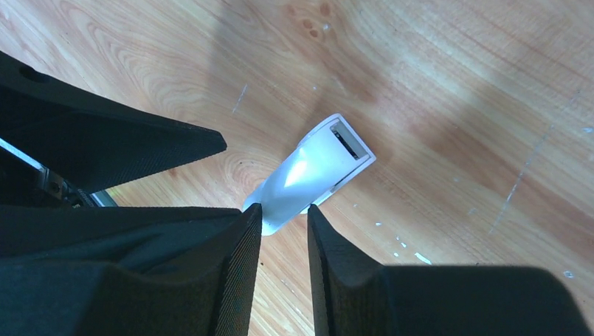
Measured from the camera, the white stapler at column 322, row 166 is 13.2 centimetres away.
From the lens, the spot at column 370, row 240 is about 16.9 centimetres away.
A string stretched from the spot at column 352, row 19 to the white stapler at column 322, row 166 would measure 6.4 centimetres.
